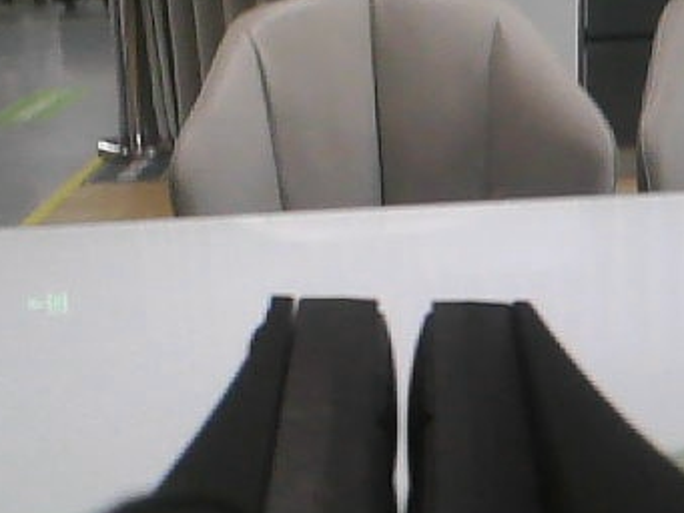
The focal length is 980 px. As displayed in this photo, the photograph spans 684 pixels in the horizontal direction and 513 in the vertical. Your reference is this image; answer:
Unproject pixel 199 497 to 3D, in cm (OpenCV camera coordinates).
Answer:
(-1.1, 1.8, 7.8)

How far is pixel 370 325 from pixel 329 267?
2.156ft

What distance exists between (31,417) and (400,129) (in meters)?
0.69

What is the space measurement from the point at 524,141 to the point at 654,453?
105.5 centimetres

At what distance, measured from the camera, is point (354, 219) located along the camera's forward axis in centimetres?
86.8

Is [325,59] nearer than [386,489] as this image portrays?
No

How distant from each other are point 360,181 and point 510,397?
1.09 m

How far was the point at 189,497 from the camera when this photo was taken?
78 millimetres

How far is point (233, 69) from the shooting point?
3.633ft

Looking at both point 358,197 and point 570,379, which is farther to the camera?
point 358,197

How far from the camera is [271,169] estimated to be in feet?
3.70

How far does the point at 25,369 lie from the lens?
0.64 m

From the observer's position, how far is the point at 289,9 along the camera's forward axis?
115.4 centimetres

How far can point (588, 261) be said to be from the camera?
0.74 m

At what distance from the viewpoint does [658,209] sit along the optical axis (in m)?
0.84

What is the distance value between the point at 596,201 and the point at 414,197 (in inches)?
13.20

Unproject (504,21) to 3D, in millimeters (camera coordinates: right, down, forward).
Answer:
(193, -280, 1142)

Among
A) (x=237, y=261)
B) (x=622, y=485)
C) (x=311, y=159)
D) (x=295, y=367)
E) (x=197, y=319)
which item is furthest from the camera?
(x=311, y=159)

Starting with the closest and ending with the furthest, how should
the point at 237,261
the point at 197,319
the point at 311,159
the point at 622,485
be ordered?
the point at 622,485, the point at 197,319, the point at 237,261, the point at 311,159

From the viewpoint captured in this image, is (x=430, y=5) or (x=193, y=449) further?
(x=430, y=5)

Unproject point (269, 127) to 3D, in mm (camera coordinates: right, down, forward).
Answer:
(-83, -149, 1129)

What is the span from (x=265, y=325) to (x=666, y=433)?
17.89 inches

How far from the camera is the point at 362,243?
2.655 ft
